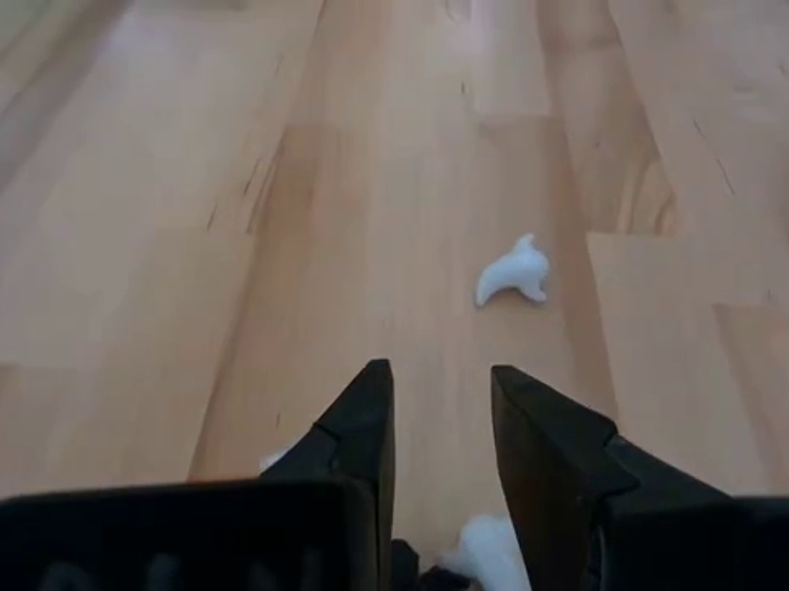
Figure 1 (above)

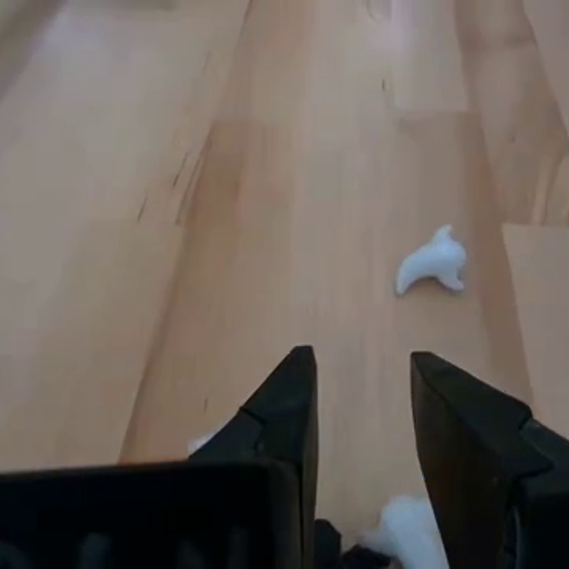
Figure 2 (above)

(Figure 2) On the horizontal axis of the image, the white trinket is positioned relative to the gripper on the right.
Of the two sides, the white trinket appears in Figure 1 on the right.
